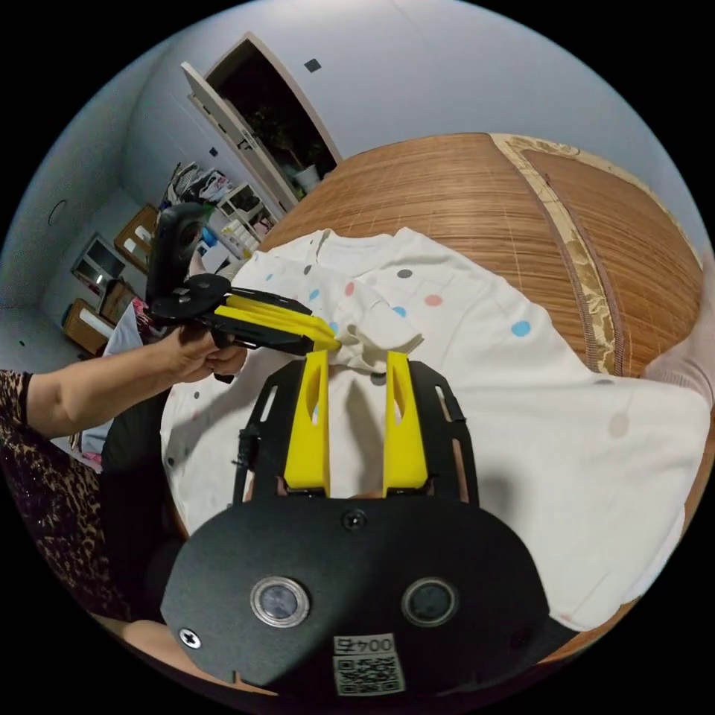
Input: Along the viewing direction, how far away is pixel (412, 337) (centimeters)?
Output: It's about 25.7 cm away.
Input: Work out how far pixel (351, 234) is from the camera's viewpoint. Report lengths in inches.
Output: Approximately 19.1 in.
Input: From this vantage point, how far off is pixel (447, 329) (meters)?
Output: 0.255 m, roughly.
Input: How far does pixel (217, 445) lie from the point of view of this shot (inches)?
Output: Somewhere near 13.7 in.
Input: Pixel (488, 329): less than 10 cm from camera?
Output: nope
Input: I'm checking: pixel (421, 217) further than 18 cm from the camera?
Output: yep
